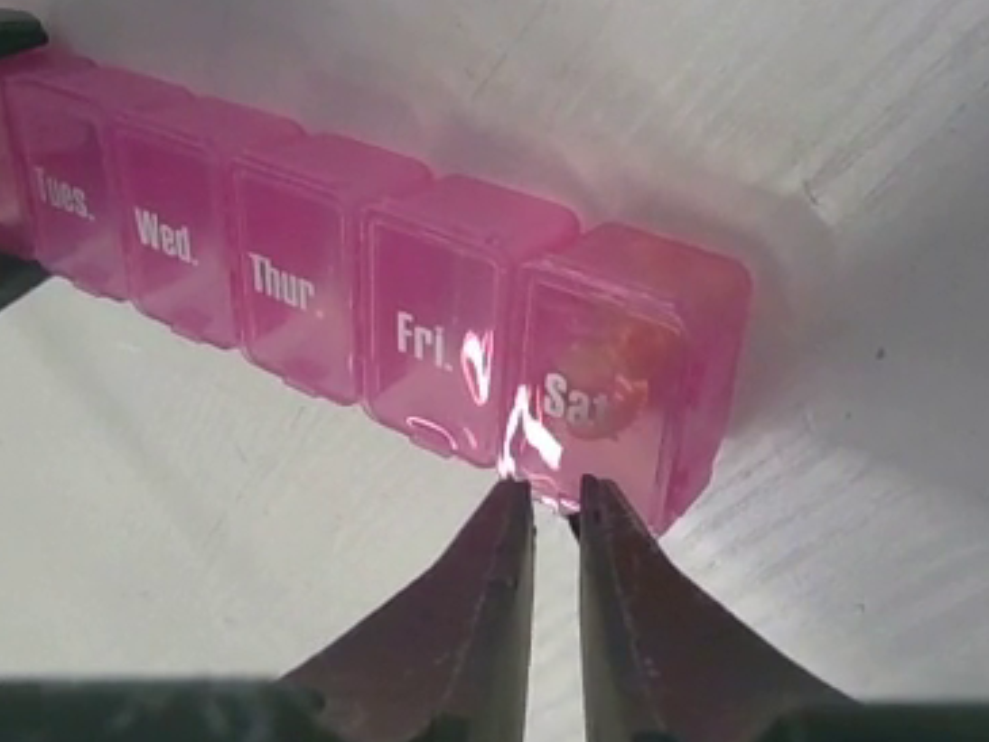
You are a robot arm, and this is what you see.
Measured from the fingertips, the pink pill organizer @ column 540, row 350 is 2.1 centimeters away.
